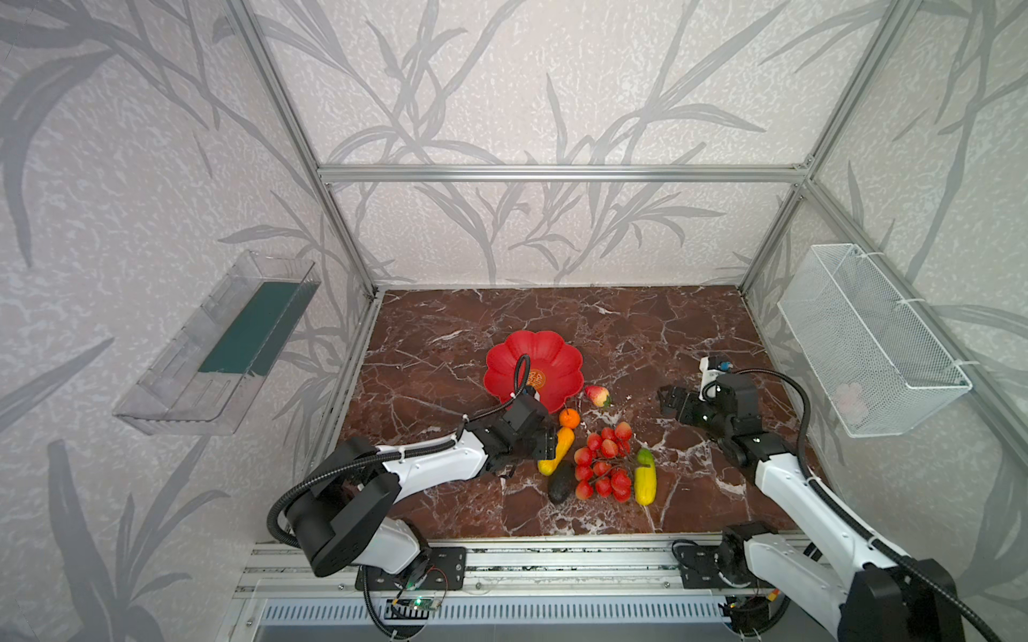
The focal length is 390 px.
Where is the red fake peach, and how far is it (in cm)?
(600, 396), 94.9 cm
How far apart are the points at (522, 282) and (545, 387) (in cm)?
39.9
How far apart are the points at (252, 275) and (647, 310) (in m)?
0.99
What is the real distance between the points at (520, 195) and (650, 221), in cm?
37.4
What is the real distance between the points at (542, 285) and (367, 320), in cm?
54.8
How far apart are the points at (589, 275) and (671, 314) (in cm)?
27.7
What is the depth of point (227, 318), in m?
0.72
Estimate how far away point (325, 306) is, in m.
1.04
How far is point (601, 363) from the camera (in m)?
1.06
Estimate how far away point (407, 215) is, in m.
1.08
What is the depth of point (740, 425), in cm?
65.2
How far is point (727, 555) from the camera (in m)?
0.67
